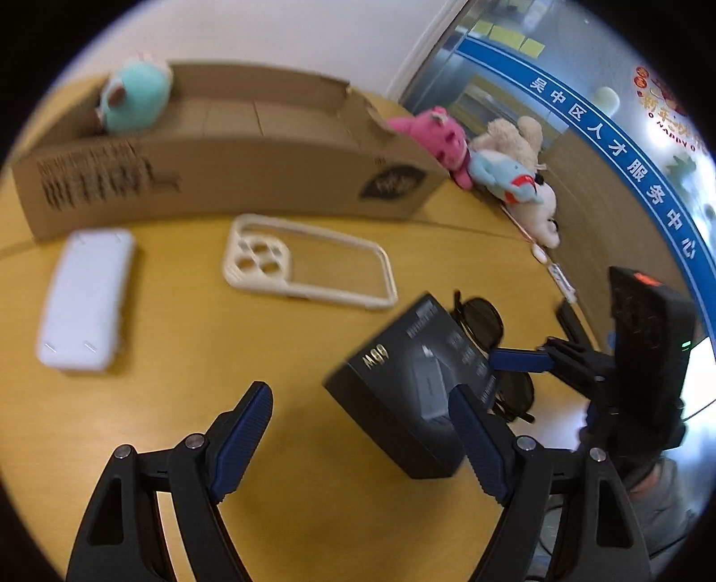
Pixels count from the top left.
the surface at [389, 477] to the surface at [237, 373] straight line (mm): 122
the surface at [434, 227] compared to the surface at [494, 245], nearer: surface at [434, 227]
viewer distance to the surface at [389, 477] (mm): 164
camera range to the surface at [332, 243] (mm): 257
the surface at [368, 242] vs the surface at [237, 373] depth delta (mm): 110
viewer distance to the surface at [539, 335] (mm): 361
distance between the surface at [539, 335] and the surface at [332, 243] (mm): 336
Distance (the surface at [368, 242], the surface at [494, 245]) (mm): 296
